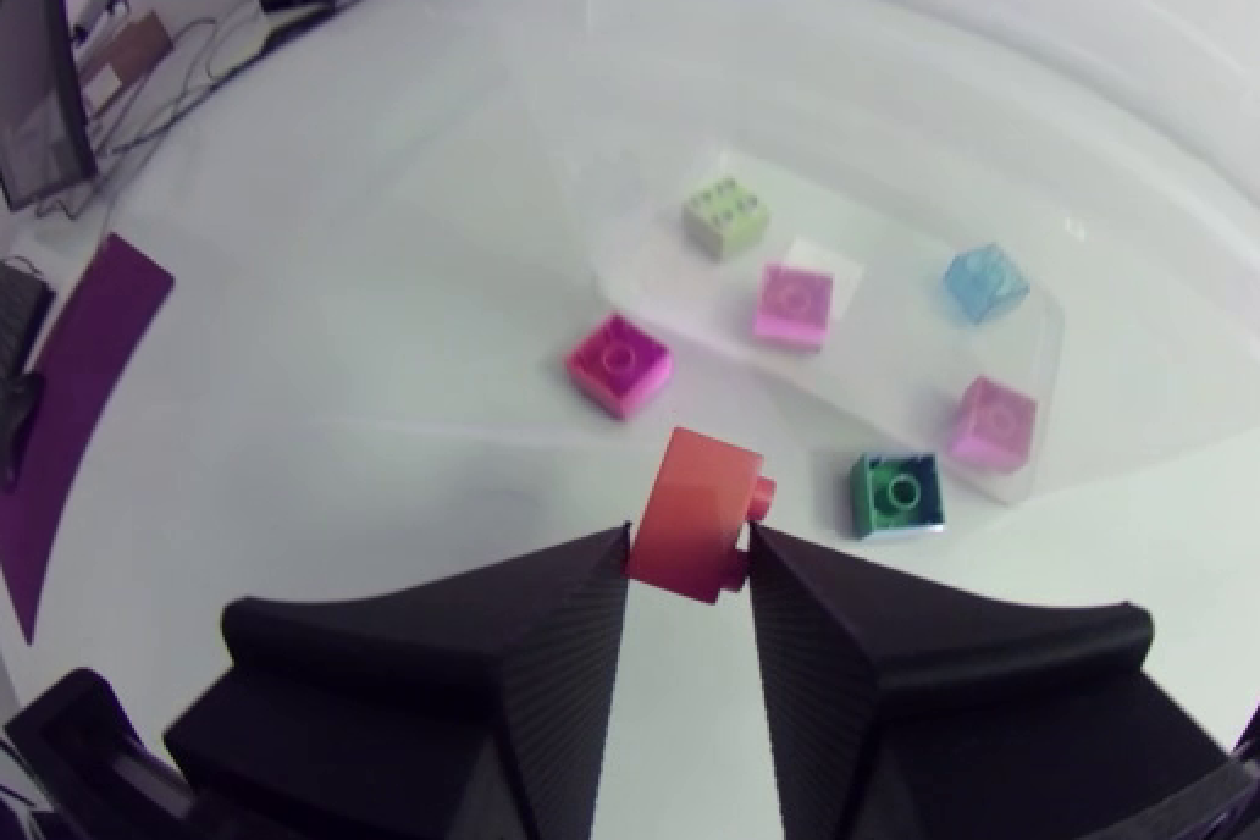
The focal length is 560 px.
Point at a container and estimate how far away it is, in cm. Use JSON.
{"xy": [1048, 350], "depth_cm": 25.5}
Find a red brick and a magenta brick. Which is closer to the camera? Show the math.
Red brick: at (699, 514), depth ≈ 11.1 cm
Magenta brick: at (616, 365), depth ≈ 23.0 cm
Compare the depths: 11.1 < 23.0
Closer: red brick
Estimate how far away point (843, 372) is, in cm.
24.6
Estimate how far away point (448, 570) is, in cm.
20.4
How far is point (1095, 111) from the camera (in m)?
0.377
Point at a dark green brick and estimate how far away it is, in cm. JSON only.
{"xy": [897, 492], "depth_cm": 20.6}
